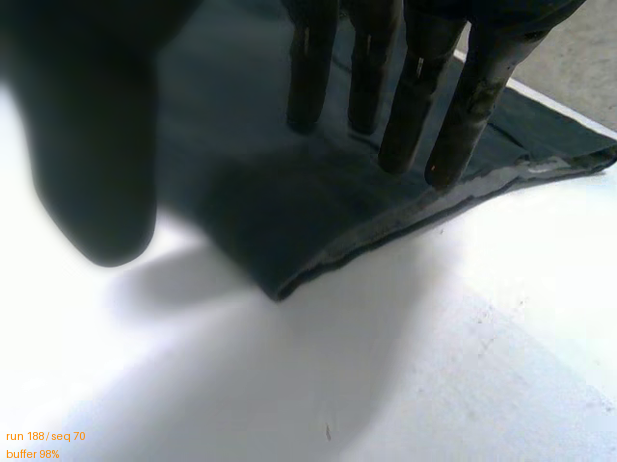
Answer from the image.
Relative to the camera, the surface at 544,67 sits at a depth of 0.573 metres.
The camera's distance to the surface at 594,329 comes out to 0.172 metres.
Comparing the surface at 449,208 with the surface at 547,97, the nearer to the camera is the surface at 449,208.
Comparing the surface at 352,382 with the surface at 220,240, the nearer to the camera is the surface at 352,382.
